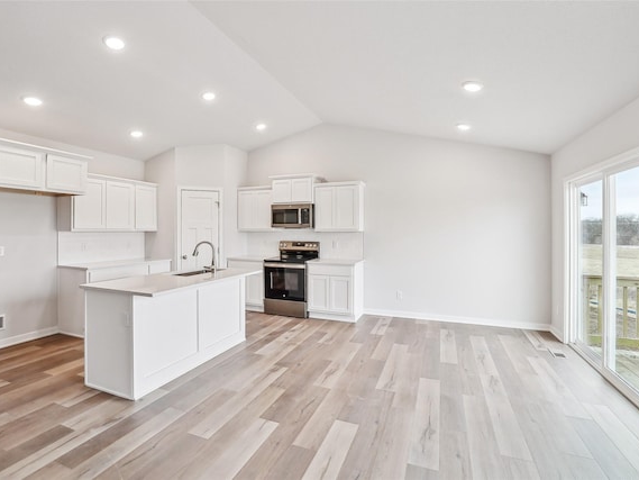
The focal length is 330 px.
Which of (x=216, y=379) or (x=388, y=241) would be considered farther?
(x=388, y=241)

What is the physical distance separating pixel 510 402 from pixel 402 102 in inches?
123

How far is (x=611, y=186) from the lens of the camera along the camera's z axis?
3079 mm

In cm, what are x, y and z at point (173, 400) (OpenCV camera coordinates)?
(-118, 130, 265)

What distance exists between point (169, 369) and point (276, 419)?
120 cm

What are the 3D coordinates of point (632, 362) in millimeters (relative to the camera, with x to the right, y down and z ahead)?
(2674, 1045, 2872)

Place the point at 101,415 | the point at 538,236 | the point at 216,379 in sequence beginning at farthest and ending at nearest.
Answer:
1. the point at 538,236
2. the point at 216,379
3. the point at 101,415

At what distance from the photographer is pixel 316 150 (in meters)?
5.75

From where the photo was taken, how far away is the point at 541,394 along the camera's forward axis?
2.81 meters

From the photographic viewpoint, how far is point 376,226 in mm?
5355

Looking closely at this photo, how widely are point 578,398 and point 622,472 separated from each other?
3.08 ft

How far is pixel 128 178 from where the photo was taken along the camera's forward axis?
5.45 meters

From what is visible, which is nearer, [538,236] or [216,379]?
[216,379]

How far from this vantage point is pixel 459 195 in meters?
4.92

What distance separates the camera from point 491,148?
15.6ft

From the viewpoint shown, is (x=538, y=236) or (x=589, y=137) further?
(x=538, y=236)

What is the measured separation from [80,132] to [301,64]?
10.3 ft

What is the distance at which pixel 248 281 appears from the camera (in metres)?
5.60

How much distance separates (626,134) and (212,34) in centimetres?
359

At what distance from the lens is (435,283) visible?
5.06 m

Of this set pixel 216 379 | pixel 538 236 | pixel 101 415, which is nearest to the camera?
pixel 101 415

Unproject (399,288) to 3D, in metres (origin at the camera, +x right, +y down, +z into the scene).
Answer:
(1.26, 0.76, 5.25)

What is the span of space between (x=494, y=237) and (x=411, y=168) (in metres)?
1.57
